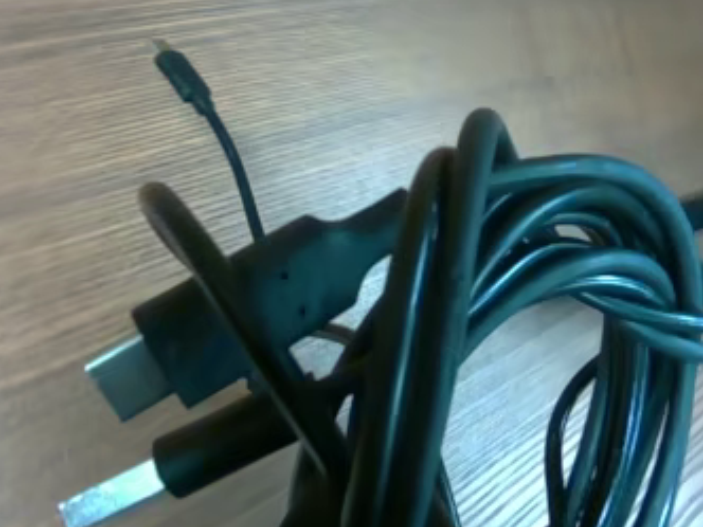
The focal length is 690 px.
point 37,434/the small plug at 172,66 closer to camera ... point 37,434
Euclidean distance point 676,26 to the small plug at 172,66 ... 41.0 centimeters
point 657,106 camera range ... 47.8 centimeters
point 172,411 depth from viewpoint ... 25.3 centimeters
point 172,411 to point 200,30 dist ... 15.2 centimeters
